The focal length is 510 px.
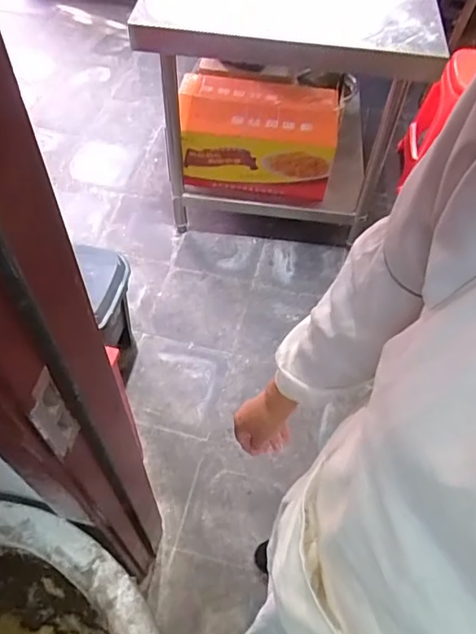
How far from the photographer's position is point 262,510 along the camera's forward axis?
1.408 metres

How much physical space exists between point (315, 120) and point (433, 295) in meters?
1.557

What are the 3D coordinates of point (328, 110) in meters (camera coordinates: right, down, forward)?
(0.310, -0.706, 1.735)

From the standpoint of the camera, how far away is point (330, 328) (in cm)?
49.9

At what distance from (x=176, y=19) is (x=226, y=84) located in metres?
0.250

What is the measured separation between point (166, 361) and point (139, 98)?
57.65 inches

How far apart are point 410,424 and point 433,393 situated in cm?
2.2

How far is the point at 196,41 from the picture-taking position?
1233 mm

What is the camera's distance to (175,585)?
128.1cm

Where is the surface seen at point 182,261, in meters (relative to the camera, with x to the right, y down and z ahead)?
(-0.204, -0.207, 1.883)

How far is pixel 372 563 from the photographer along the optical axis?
1.107ft

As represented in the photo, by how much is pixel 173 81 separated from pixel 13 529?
4.205 feet

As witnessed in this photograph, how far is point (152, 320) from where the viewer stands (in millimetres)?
1762

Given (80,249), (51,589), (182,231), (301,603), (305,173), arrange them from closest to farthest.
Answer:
(301,603), (51,589), (80,249), (305,173), (182,231)

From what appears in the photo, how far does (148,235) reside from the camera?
1.975 meters

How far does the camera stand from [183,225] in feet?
6.353

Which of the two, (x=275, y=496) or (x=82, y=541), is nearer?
(x=82, y=541)

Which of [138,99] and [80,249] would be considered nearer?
[80,249]

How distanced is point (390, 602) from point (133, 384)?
138.9cm

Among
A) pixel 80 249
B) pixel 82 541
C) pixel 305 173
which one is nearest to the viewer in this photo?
pixel 82 541

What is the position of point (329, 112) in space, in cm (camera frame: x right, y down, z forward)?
(31.1, -69.5, 172.2)

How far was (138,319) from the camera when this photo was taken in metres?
1.763

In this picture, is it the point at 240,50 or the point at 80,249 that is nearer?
the point at 240,50
